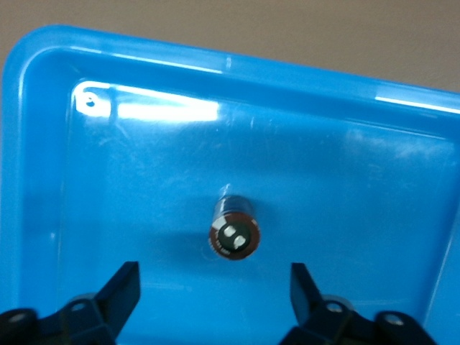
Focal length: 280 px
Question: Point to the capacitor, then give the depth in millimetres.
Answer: (234, 234), 163 millimetres

